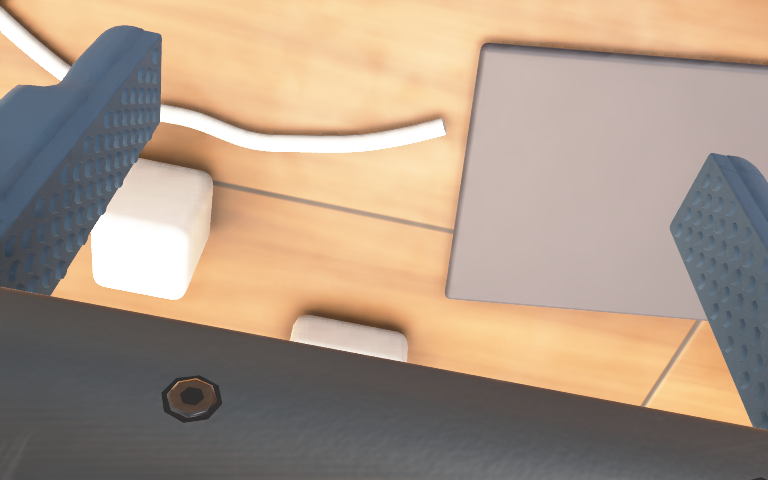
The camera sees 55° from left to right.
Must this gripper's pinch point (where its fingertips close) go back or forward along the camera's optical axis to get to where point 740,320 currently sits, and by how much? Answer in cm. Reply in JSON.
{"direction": "back", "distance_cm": 2.5}

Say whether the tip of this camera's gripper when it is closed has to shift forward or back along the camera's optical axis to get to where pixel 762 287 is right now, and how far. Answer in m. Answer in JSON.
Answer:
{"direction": "back", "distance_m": 0.030}

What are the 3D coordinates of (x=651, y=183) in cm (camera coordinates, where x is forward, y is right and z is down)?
(26.1, 9.5, -2.0)

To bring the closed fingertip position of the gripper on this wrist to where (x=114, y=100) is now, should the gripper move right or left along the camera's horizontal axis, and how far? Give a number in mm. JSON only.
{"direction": "left", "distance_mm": 54}

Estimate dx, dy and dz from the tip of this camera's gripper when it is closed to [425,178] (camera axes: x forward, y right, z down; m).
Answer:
(0.120, 0.005, -0.001)

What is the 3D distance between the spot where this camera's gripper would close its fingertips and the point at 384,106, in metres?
0.107

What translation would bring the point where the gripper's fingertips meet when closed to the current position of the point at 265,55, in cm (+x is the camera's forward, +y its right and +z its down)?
(9.5, -5.0, -4.0)

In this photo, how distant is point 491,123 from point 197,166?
0.110m

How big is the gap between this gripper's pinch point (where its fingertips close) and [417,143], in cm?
11.2

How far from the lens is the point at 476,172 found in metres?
0.262

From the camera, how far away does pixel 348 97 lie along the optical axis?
0.830 ft

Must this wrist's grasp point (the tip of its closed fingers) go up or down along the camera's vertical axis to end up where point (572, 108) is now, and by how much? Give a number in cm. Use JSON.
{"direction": "up", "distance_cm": 2.3}

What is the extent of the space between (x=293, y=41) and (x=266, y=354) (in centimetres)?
19.3

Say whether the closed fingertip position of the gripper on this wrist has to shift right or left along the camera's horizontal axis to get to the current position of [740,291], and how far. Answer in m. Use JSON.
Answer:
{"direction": "right", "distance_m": 0.052}

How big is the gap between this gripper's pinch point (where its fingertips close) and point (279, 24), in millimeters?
110

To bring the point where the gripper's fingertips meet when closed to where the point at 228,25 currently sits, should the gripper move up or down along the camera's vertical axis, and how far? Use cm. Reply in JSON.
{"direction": "up", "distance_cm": 4.9}

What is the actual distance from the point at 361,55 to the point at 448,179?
0.187 feet

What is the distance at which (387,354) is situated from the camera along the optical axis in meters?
0.303

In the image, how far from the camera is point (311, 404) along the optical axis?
0.062m

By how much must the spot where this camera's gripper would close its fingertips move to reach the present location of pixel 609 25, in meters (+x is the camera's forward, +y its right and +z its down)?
(0.082, 0.061, -0.047)
